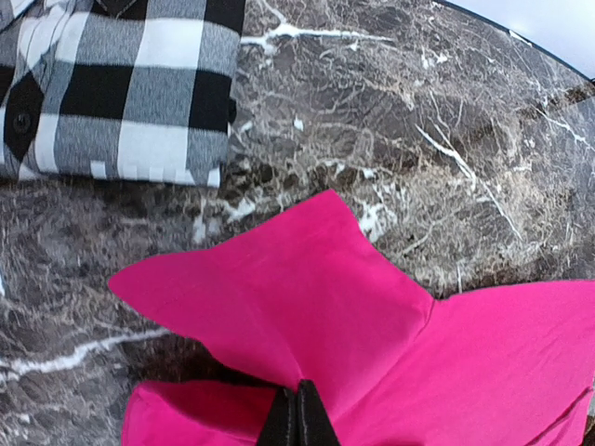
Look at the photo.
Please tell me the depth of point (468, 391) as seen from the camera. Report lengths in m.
Estimated at 0.232 meters.

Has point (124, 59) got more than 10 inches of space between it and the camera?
No.

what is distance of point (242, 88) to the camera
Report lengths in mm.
Roughly 205 millimeters from the viewpoint.

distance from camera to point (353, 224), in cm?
Around 21.4 centimeters.

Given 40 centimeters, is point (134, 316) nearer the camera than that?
Yes.

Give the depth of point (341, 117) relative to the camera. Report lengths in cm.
22.4 centimeters or so.

